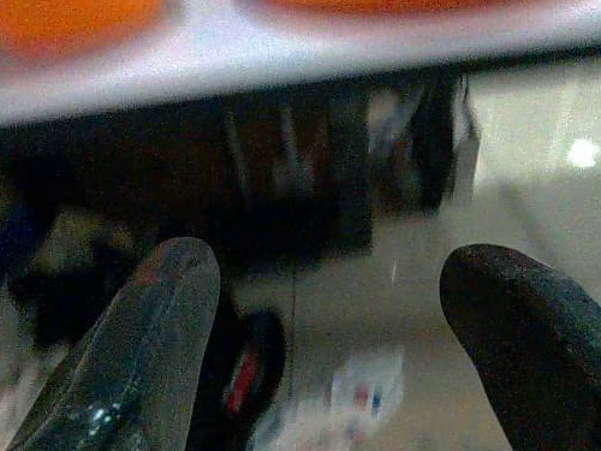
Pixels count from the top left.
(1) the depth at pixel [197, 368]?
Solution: around 9.3cm
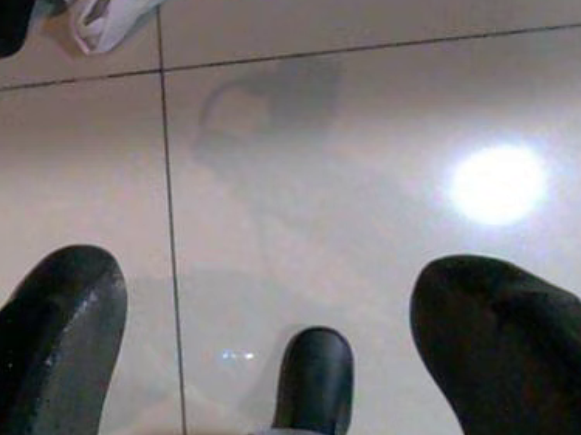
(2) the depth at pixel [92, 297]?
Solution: around 8.2cm
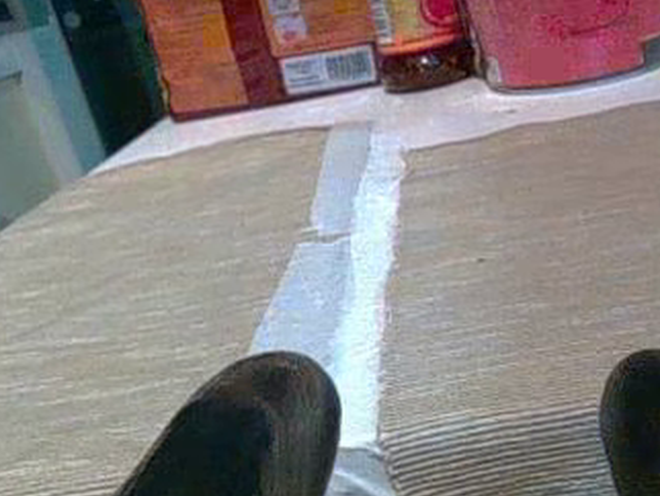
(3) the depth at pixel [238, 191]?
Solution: around 37.6cm
